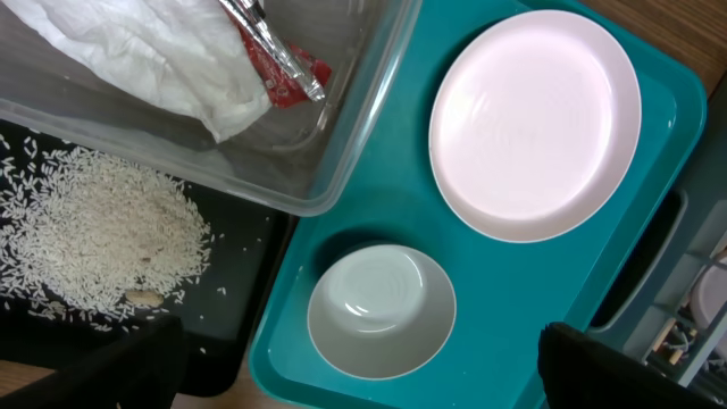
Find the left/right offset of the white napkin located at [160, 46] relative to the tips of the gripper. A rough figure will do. About 13 centimetres left.
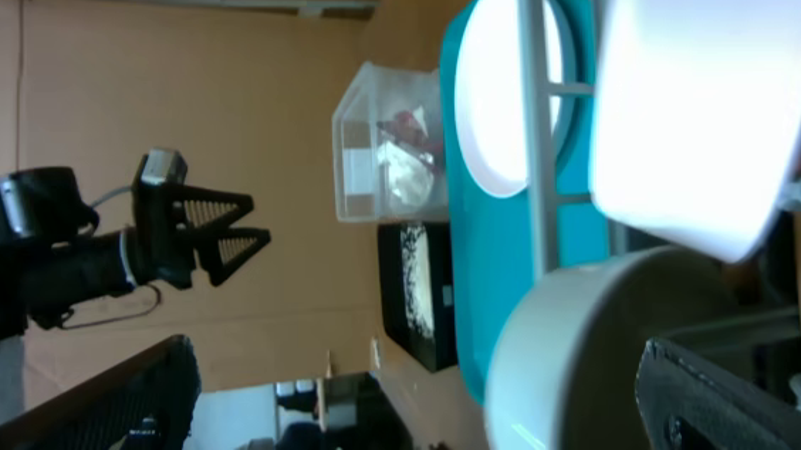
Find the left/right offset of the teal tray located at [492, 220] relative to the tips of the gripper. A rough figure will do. About 7 centimetres right.
